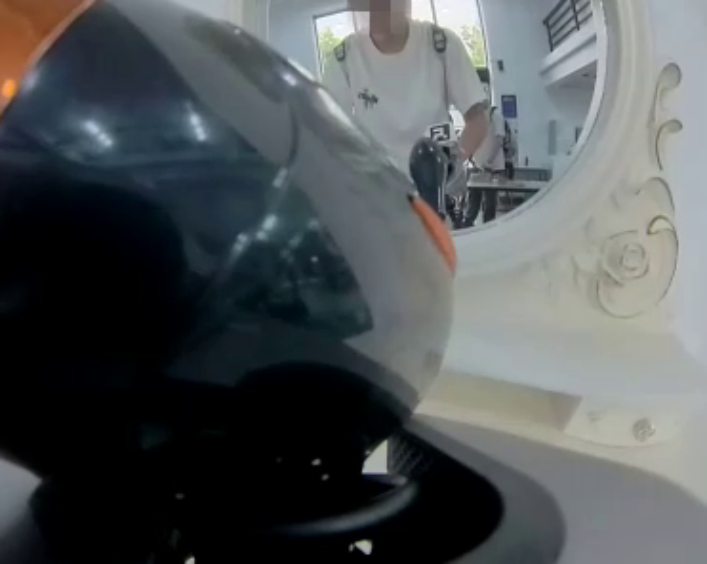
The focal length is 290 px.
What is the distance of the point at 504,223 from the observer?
35.6 cm

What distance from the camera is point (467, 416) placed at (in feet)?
1.155

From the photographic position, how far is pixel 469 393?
15.02 inches

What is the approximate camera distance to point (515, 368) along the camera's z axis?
297 millimetres

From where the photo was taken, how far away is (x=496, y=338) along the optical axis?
353 millimetres

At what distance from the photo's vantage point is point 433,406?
1.200 feet

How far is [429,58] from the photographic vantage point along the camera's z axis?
81.8cm

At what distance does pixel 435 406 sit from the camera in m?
0.365

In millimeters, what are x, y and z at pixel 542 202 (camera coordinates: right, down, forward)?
(234, -92, 330)

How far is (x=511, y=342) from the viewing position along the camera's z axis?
344 millimetres

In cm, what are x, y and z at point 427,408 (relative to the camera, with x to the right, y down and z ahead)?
(9.9, 16.2, 36.3)
